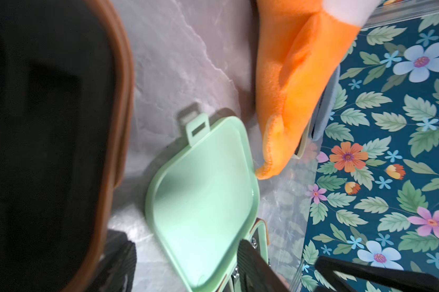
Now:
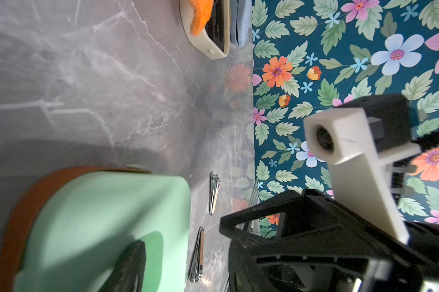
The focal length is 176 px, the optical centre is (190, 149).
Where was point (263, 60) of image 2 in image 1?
[334, 141]
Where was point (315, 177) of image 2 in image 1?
[381, 288]
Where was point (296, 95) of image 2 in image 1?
[369, 188]
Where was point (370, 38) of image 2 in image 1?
out of view
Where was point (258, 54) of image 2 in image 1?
[328, 134]
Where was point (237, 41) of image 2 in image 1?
[312, 137]
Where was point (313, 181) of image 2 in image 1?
out of view
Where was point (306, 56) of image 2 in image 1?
[387, 151]
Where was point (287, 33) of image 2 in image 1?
[367, 123]
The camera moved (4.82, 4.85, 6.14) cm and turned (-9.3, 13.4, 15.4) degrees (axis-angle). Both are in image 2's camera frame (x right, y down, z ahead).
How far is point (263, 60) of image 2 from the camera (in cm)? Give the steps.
In image 1: (334, 141)
Lens distortion: small, but non-square pixels can throw off triangulation
Estimated depth ~ 58.1 cm
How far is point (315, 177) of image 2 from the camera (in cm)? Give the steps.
In image 1: (381, 288)
Lens distortion: small, but non-square pixels can throw off triangulation
Estimated depth ~ 60.3 cm
